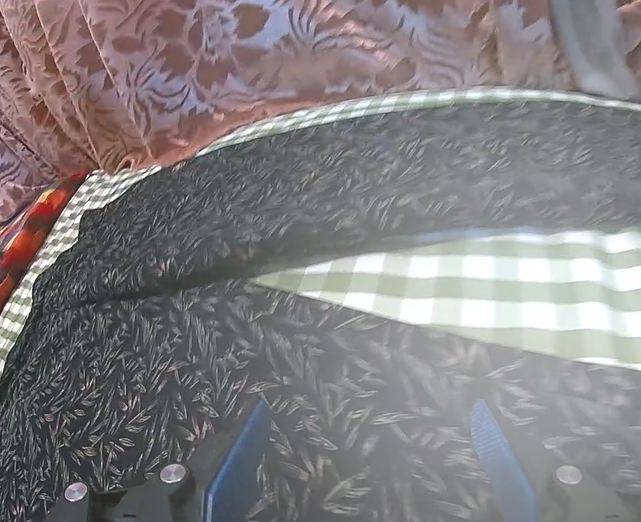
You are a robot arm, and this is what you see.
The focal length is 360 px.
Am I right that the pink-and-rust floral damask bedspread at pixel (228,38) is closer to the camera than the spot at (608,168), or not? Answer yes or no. No.
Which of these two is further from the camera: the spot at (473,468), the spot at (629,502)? The spot at (473,468), I'd say.
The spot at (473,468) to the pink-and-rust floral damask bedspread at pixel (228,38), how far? Just about 48.3 centimetres.
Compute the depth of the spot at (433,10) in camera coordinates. About 28.9 centimetres.
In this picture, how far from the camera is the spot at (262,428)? The camera is 10.3 centimetres from the spot at (262,428).
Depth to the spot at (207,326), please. Around 19.2 centimetres.
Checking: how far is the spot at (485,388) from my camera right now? Estimated at 12.2 centimetres.
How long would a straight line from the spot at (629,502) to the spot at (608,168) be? About 19.8 centimetres.
